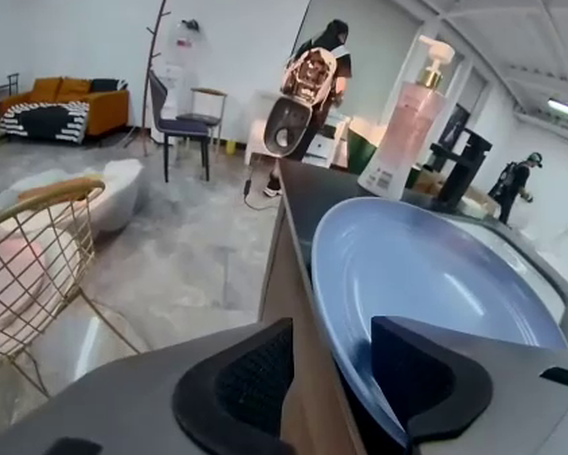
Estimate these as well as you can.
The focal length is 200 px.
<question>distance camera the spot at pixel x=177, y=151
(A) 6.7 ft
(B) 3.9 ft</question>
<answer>(A) 6.7 ft</answer>
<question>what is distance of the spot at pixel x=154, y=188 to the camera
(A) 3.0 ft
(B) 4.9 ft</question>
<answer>(B) 4.9 ft</answer>
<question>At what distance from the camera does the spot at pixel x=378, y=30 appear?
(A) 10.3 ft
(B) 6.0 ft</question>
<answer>(B) 6.0 ft</answer>
